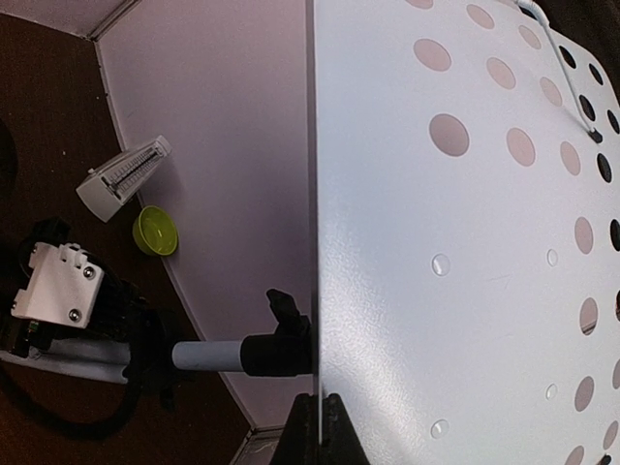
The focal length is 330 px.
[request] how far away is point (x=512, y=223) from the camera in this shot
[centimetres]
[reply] 12.9 centimetres
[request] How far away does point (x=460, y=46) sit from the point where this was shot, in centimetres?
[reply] 14.2 centimetres
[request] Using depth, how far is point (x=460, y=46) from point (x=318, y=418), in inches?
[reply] 6.9 inches
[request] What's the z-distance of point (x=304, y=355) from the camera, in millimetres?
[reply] 165 millimetres
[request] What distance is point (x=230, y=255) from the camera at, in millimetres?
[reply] 690 millimetres
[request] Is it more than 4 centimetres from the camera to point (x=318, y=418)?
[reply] yes
